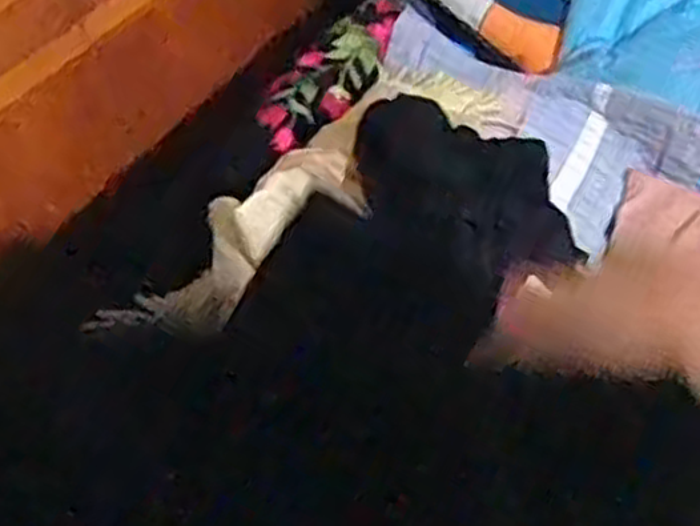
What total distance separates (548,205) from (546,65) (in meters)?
0.300

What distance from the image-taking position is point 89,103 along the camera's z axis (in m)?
1.101

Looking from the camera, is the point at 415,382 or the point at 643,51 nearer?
the point at 415,382

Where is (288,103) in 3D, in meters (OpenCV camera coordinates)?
(-0.072, -0.189, 1.150)

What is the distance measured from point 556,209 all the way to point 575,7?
371 mm

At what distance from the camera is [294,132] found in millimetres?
1135

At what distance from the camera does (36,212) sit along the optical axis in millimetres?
1083

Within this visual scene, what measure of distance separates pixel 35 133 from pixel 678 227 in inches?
28.14

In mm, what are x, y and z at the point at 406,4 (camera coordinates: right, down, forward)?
(74, -341, 1259)

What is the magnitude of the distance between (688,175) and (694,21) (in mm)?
208

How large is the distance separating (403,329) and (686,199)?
0.382m

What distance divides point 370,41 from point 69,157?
384 millimetres

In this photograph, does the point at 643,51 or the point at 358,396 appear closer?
the point at 358,396

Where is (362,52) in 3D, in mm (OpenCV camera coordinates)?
(16, -265, 1210)

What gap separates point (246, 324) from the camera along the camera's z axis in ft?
3.209

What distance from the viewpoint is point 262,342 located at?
0.986m

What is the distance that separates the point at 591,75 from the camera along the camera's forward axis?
119.7 cm

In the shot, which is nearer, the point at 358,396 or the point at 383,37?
the point at 358,396

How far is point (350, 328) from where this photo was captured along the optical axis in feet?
3.231

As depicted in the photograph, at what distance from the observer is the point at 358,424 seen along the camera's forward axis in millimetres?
999

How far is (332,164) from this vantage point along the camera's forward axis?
1025 millimetres
